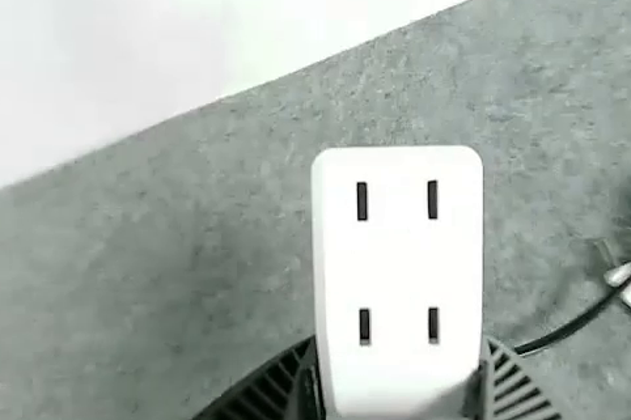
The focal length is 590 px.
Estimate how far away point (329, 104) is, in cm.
33.2
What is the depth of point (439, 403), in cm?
11.6
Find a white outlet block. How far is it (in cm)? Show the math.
Location: (397, 298)
Edge pixels: (314, 283), (482, 283)
Apparent span = 482 - 314 = 168 px
Actual span: about 3.2 cm
Depth = focal length * actual span / apparent span = 590 * 3.2 / 168 = 11.2 cm
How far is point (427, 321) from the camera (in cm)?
11.2
